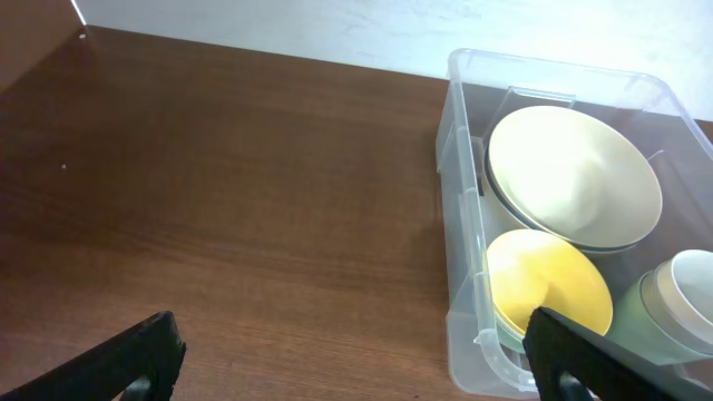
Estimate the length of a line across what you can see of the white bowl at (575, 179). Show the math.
Physical span ≈ 20.3 cm
Edge pixels: (491, 140), (660, 214)
Apparent span = √((660 − 491)² + (214 − 140)²) = 184 px
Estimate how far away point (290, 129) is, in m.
0.533
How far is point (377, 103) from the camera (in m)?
0.591
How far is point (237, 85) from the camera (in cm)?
58.4
